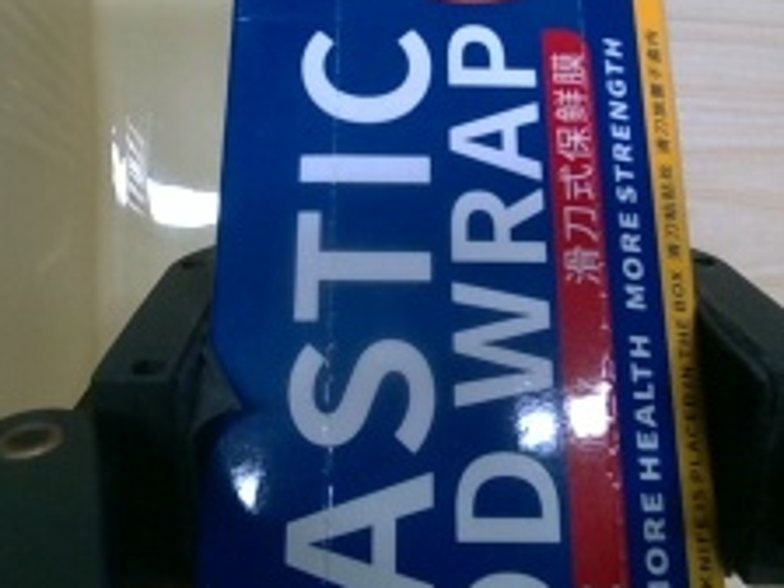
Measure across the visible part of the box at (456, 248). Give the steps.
Physical size ≈ 5.3 cm
Edge pixels: (218, 248), (687, 248)
Apparent size = 687 - 218 = 469 px
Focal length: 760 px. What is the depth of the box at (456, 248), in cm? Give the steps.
Depth = focal length × physical size / apparent size = 760 × 5.3 / 469 = 8.6 cm
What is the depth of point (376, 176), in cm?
8.8
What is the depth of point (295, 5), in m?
0.09
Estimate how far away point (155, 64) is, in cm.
33.5
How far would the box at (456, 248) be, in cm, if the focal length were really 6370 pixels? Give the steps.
Depth = focal length × physical size / apparent size = 6370 × 5.3 / 469 = 72.0 cm
